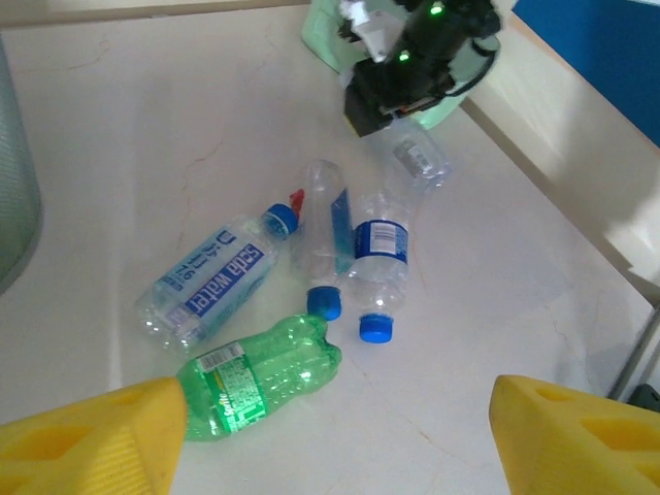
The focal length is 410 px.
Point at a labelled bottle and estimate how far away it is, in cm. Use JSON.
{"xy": [189, 303], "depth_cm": 29.2}
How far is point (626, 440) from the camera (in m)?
0.070
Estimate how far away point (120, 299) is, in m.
0.332
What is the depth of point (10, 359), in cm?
28.5
